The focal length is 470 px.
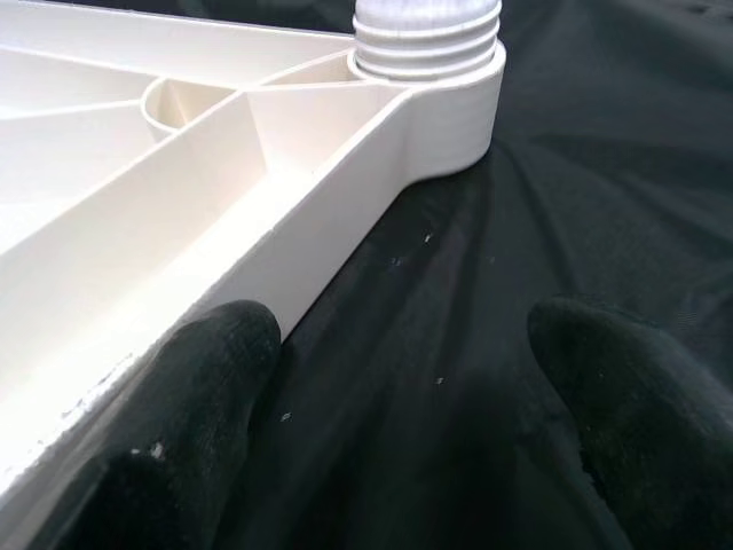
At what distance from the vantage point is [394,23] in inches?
6.24

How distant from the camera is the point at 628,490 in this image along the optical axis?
0.230 feet

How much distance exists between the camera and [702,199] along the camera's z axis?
17.3cm

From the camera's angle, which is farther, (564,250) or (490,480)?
(564,250)

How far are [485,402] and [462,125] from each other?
4.20 inches

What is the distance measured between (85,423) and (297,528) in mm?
52

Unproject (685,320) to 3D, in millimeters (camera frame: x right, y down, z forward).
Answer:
(94, 15, 136)

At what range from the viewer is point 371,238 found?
0.17m

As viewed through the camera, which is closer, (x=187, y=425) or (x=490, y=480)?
(x=187, y=425)

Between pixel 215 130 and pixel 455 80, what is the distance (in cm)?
9.2

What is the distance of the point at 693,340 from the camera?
0.13 metres

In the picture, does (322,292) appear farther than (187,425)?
Yes

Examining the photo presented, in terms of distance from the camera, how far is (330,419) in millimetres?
119

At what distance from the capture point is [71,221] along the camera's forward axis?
13.2cm

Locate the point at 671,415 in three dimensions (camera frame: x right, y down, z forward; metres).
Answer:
(0.041, 0.020, 0.062)

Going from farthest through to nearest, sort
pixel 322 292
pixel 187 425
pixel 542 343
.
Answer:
pixel 322 292 → pixel 542 343 → pixel 187 425

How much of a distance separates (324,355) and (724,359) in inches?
4.28

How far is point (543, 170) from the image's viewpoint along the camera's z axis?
20.3cm

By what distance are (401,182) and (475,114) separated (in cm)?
3.8

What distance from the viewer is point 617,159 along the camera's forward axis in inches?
7.92

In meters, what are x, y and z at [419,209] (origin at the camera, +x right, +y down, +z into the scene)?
(0.022, -0.024, 0.188)

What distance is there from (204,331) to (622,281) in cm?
13.1

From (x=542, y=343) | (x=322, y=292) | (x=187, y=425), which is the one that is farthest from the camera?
(x=322, y=292)
